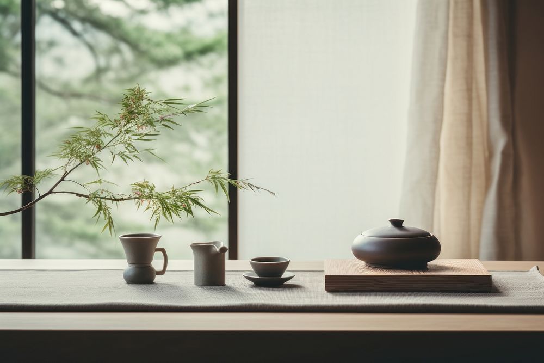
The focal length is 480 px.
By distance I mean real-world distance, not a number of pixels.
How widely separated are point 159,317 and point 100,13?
4.02m

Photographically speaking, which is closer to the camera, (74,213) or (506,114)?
(506,114)

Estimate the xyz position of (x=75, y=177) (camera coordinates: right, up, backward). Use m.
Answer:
(-1.90, 0.04, -4.61)

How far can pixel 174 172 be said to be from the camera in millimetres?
4539

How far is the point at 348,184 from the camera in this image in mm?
2424

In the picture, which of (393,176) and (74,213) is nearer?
(393,176)

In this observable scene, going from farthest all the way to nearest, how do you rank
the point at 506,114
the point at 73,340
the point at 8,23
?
the point at 8,23, the point at 506,114, the point at 73,340

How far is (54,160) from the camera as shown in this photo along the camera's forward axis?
3.69m

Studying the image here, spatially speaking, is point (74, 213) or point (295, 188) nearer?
point (295, 188)

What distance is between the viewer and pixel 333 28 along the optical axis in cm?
240

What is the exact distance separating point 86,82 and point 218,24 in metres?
1.32

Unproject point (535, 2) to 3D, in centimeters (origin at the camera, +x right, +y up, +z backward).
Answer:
(125, 85, -228)

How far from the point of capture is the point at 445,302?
102 centimetres

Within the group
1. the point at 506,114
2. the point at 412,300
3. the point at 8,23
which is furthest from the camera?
the point at 8,23

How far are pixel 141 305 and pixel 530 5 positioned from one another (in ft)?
7.37

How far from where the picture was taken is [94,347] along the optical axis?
88 cm

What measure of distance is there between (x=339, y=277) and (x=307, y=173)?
1304 millimetres

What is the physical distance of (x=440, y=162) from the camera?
7.47ft

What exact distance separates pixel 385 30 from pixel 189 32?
2424 mm

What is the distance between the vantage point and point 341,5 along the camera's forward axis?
2.40 meters

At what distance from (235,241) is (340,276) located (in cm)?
137

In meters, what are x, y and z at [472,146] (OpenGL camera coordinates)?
(0.94, 0.17, -2.25)

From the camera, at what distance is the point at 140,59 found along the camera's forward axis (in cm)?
445
